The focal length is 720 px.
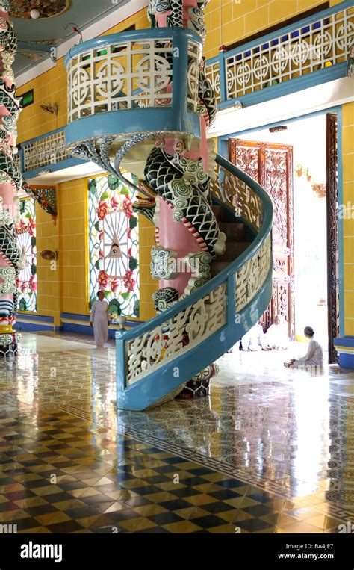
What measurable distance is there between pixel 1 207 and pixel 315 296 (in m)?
6.95

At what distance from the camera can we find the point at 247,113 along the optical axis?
11344mm

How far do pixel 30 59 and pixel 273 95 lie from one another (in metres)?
10.2

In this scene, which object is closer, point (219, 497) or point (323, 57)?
point (219, 497)

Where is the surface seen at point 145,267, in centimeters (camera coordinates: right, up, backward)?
(-64, 36, -1452)

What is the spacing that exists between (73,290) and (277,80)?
8386 millimetres

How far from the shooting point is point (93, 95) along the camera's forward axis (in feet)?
26.1

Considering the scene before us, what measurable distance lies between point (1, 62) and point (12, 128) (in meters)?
1.21

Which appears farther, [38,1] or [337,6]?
[38,1]

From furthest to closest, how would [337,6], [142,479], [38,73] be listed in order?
[38,73] > [337,6] > [142,479]

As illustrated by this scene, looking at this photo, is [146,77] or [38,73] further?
[38,73]

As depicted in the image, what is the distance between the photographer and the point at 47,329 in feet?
61.9

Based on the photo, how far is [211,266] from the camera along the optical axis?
8852mm

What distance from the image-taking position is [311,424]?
271 inches

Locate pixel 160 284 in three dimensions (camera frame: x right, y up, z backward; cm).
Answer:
(-20, 1, -892)

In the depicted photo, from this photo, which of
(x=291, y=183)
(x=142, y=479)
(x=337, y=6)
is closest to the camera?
(x=142, y=479)

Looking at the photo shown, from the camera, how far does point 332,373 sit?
9.86m

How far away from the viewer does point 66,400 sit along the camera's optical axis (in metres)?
8.30

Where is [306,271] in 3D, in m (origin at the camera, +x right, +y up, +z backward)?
(2.81, 0.29, -15.70)

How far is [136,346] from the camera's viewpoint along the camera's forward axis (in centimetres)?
765

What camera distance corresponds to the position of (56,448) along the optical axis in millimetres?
6191

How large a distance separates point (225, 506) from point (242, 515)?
0.71ft

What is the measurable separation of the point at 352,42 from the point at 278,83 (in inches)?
56.2
